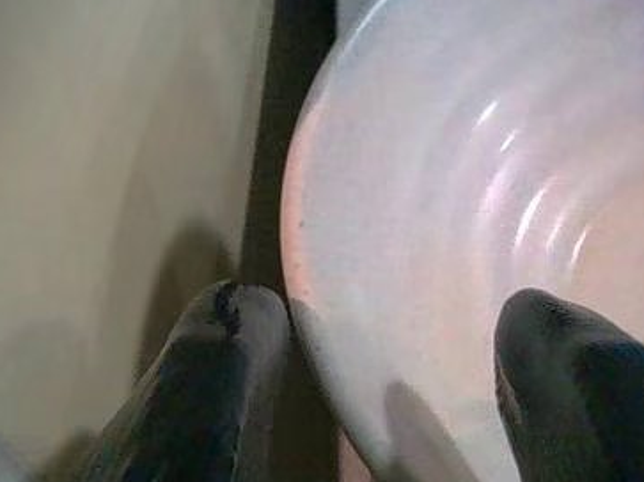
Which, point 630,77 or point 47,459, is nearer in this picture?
point 47,459

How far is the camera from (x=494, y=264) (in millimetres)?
160

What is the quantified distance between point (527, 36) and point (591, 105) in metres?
0.022

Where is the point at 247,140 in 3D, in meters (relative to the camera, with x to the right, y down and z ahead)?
(-0.021, -0.028, 0.202)

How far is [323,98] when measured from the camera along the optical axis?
0.150 meters

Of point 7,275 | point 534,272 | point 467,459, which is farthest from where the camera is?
point 534,272

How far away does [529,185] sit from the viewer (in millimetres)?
166

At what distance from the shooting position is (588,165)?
167mm

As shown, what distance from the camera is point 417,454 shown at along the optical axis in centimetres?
11.1

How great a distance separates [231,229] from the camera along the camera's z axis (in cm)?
17.9

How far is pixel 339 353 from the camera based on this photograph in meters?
0.121

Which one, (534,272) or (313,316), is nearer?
(313,316)

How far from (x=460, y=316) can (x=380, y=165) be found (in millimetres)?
36

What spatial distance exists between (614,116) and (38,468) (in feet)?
0.463

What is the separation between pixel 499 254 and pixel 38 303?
0.101 meters

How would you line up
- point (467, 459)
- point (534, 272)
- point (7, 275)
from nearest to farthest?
point (7, 275) < point (467, 459) < point (534, 272)

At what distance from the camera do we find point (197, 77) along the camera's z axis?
0.553ft

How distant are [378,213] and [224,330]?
0.071 metres

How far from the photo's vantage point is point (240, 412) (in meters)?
0.072

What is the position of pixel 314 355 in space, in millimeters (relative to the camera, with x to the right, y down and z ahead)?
(-1, 19, 119)

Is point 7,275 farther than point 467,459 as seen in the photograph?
No

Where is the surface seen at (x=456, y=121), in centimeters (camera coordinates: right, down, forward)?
(3.1, -2.7, 16.3)

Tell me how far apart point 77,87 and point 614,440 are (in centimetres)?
8.9
